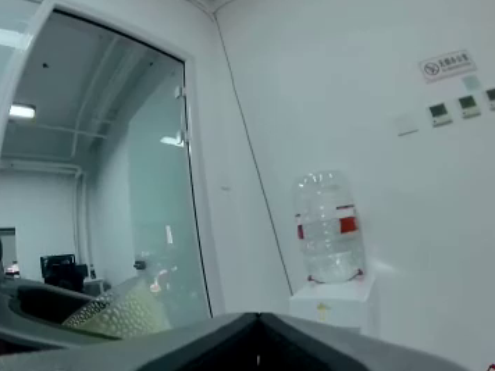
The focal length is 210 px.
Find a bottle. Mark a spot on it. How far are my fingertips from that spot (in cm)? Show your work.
Where the fingertips would meet: at (246, 305), depth ≈ 10.7 cm
Bottle: at (328, 229), depth ≈ 77.2 cm
Ahead = object depth − fingertip depth = 77.2 − 10.7 = 66.5 cm
Right of the fingertips ≈ 27.1 cm
Down from the fingertips ≈ 3.4 cm
Distance = √(ahead² + right² + down²) = √(66.5² + 27.1² + 3.4²) = 71.9 cm
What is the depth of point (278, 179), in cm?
117.2
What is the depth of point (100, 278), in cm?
316.1
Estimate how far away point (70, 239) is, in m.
3.036
